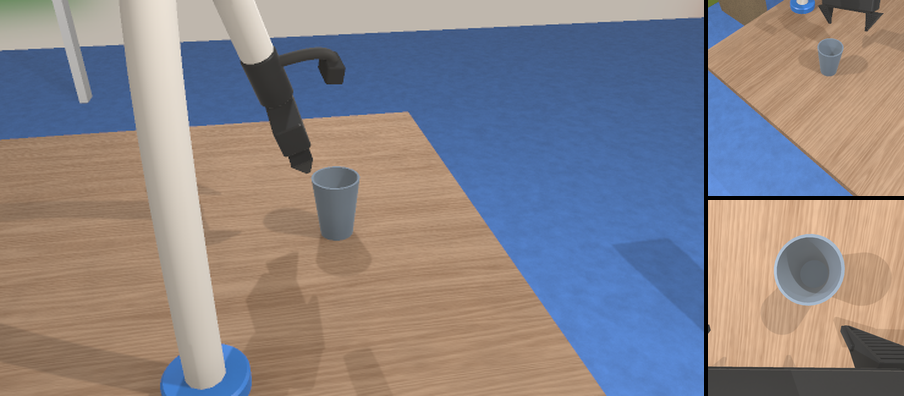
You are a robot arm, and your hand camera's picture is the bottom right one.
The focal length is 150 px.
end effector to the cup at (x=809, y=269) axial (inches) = 5.3
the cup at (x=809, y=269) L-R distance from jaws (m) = right by 0.041
